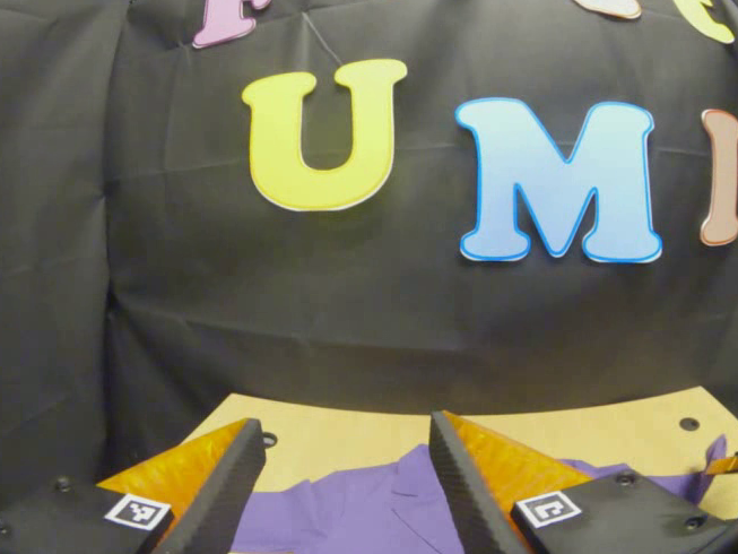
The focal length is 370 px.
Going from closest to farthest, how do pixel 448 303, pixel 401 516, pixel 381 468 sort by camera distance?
pixel 401 516 → pixel 381 468 → pixel 448 303

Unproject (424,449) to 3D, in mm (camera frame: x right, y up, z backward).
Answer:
(109, -371, -611)

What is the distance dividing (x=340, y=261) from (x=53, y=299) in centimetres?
82.7

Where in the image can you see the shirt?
[373,548]

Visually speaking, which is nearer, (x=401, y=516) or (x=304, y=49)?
(x=401, y=516)

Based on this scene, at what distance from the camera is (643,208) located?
56.1cm

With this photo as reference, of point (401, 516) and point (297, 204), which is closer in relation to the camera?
point (401, 516)

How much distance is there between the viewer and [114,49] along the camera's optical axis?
30.34 inches

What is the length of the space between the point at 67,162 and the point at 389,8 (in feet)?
3.276

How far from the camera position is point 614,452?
19.69 inches

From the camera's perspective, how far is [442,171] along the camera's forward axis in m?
0.657

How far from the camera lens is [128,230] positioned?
880mm

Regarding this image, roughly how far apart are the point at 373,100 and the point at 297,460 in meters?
0.817

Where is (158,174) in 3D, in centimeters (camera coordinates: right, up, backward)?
(-56.3, 30.8, -81.7)

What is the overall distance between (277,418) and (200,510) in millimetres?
738

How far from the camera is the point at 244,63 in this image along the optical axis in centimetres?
70.5

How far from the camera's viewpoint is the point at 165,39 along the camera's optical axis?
0.732 metres

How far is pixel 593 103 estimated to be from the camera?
555mm
